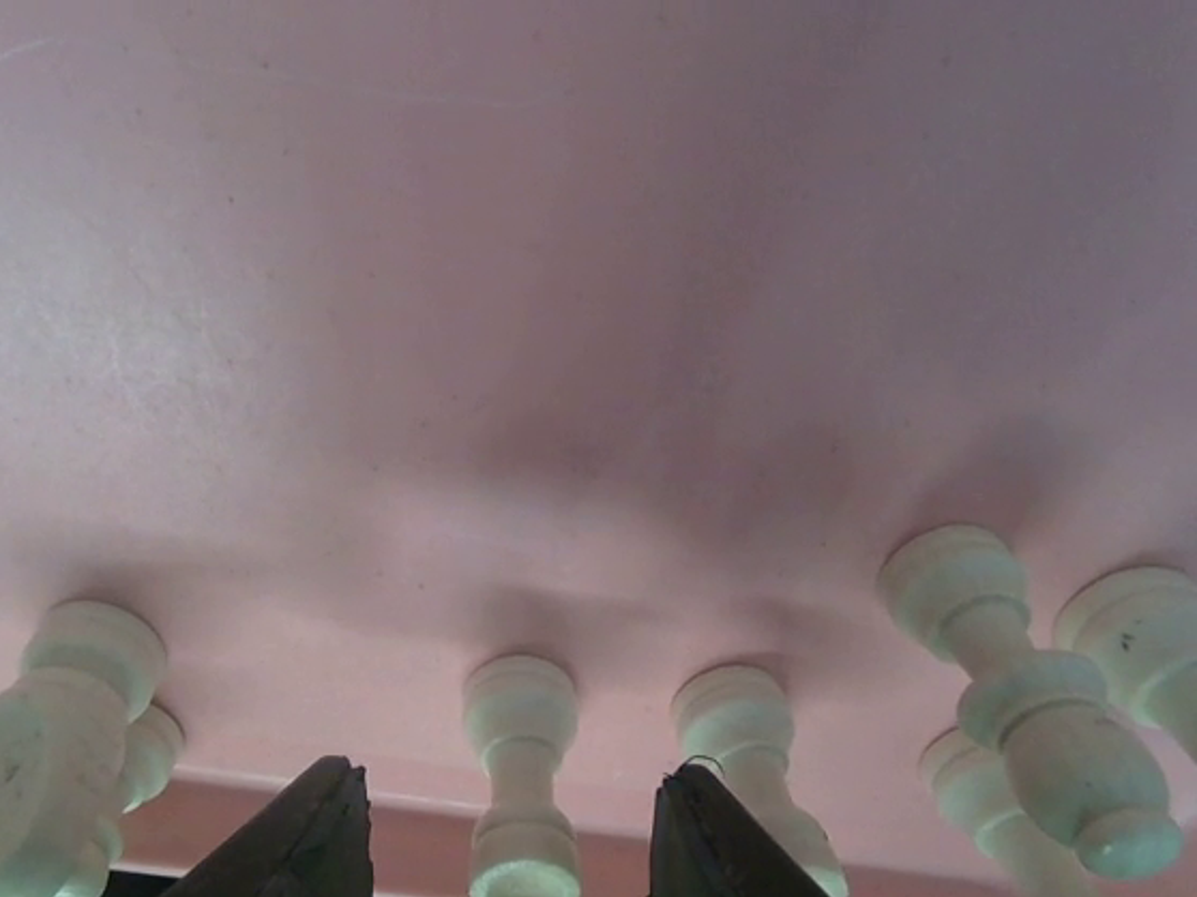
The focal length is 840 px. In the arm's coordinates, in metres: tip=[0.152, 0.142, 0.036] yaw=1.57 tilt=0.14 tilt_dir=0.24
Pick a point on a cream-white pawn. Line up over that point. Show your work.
Cream-white pawn: pixel (732, 713)
Where the gripper would land: (520, 810)
Gap right in the picture ≈ 0.029 m
Gap up in the picture ≈ -0.005 m (measured parallel to the ground, though from here the point appears above the landing spot)
Picture right, in the arm's axes = (cos(yaw), sin(yaw)) = (cos(1.57), sin(1.57)) = (0.001, 1.000)
Picture up, in the arm's axes = (-sin(yaw), cos(yaw)) = (-1.000, 0.001)
Move = gap right · picture right + gap up · picture up = 0.029 · (0.001, 1.000) + (-0.005) · (-1.000, 0.001) = (0.005, 0.029) m
New position = tip + move = (0.152, 0.142) + (0.005, 0.029) = (0.157, 0.171) m
Distance to move = √(0.005² + 0.029²) = 0.029 m
Already lined up (within 0.02 m)? 0.029 ≥ 0.02, so no
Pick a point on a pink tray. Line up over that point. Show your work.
Pink tray: pixel (389, 344)
Where the gripper would land: (520, 810)
Gap right in the picture ≈ -0.013 m
Gap up in the picture ≈ 0.047 m
Picture right, in the arm's axes = (cos(yaw), sin(yaw)) = (cos(1.57), sin(1.57)) = (0.001, 1.000)
Picture up, in the arm's axes = (-sin(yaw), cos(yaw)) = (-1.000, 0.001)
Move = gap right · picture right + gap up · picture up = -0.013 · (0.001, 1.000) + 0.047 · (-1.000, 0.001) = (-0.047, -0.013) m
New position = tip + move = (0.152, 0.142) + (-0.047, -0.013) = (0.105, 0.129) m
Distance to move = √((-0.047)² + (-0.013)²) = 0.049 m
Already lined up (within 0.02 m)? 0.049 ≥ 0.02, so no
